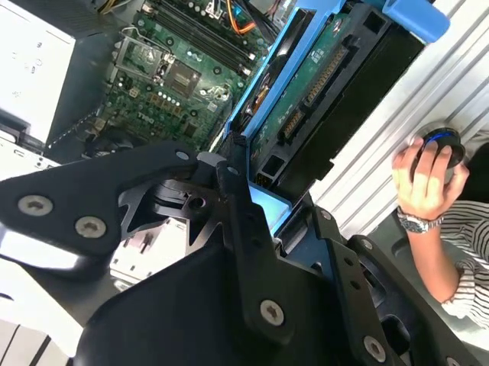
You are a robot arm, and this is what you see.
Q: What's the range from the camera to the square chip seen at (182, 79)? (Unit: centimetres)
A: 43.9
Q: Ignore everything else; how wide is the square chip seen at (182, 79)? (Unit: centimetres)
A: 4.3
